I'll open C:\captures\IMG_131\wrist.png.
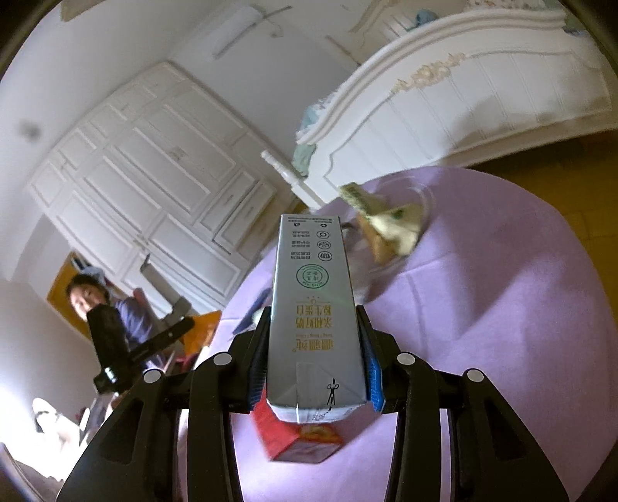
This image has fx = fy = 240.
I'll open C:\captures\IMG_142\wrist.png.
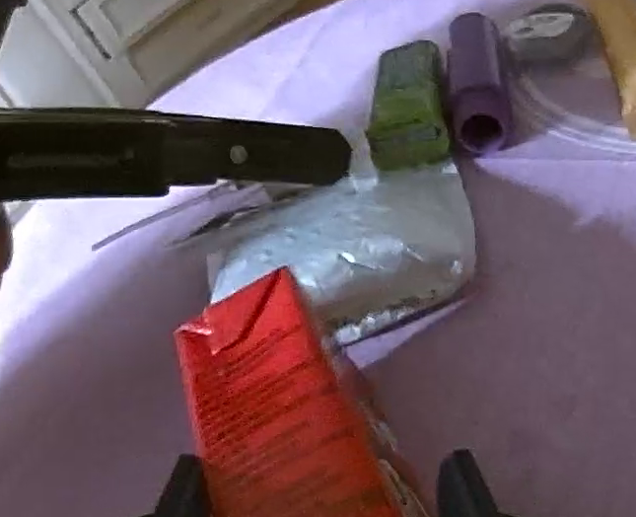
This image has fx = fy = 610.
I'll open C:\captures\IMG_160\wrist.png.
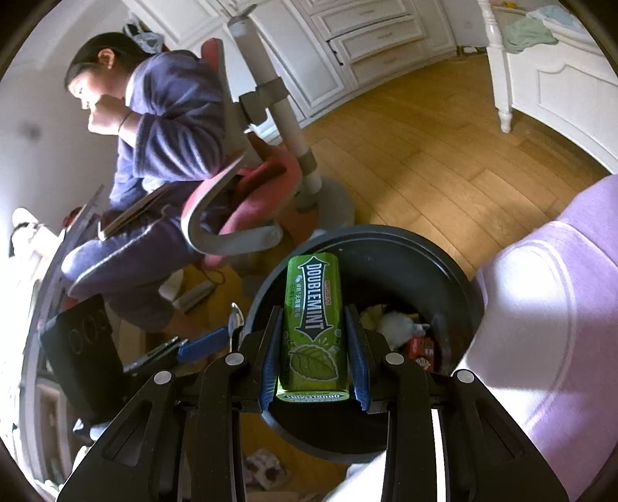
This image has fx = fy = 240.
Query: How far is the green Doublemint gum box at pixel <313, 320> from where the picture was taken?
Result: 0.4 feet
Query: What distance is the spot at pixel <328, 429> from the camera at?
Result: 0.8 feet
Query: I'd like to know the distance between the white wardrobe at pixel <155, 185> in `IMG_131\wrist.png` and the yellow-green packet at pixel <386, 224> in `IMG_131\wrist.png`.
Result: 7.6 feet
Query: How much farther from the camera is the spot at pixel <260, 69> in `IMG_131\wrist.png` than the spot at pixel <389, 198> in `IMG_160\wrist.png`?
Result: 4.2 feet
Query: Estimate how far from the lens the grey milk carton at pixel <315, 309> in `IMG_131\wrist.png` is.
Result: 0.4 feet
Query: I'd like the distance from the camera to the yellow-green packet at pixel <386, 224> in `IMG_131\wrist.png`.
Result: 0.7 feet
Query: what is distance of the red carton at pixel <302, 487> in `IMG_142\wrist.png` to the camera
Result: 0.3 feet
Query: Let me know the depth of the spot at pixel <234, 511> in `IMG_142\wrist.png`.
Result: 0.3 feet
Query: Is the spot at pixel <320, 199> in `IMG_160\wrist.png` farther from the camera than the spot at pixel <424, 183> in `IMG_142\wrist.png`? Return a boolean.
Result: True
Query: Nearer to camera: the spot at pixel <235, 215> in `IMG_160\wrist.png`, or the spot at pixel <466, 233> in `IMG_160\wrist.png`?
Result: The spot at pixel <235, 215> in `IMG_160\wrist.png`
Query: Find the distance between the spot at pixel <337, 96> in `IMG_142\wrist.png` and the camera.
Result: 1.0 feet
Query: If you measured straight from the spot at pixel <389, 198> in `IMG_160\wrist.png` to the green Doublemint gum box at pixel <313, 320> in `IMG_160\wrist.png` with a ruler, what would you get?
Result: 2.9 feet
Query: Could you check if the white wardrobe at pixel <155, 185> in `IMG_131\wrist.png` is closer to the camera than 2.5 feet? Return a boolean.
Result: False
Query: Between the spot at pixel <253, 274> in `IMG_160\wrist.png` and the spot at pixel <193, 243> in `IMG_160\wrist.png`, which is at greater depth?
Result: The spot at pixel <253, 274> in `IMG_160\wrist.png`
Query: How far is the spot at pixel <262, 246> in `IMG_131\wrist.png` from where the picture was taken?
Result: 8.1 feet
